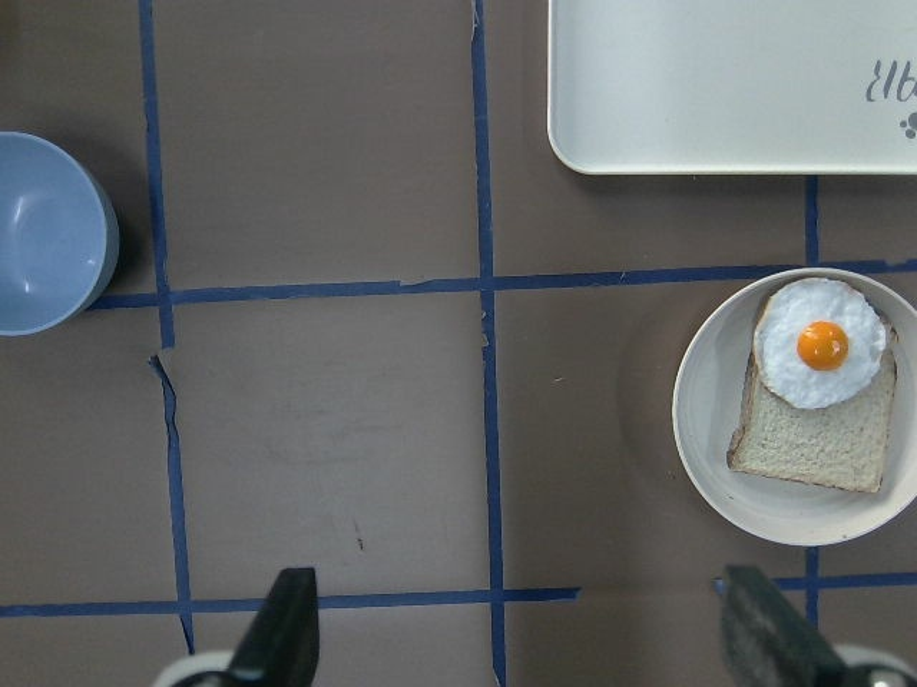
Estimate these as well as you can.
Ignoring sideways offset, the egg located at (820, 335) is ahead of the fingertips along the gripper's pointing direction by 11.9 inches.
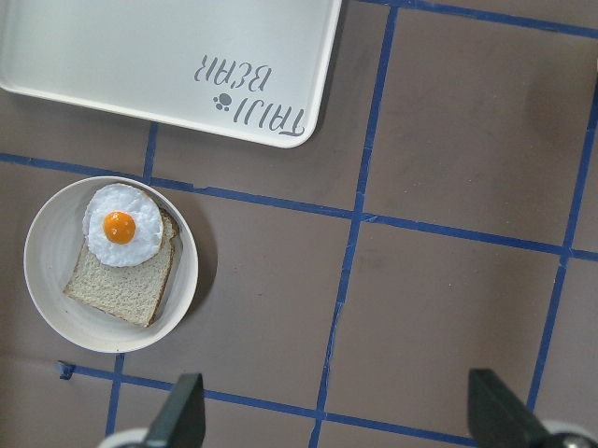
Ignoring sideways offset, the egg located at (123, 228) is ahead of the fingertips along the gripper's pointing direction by 12.3 inches.
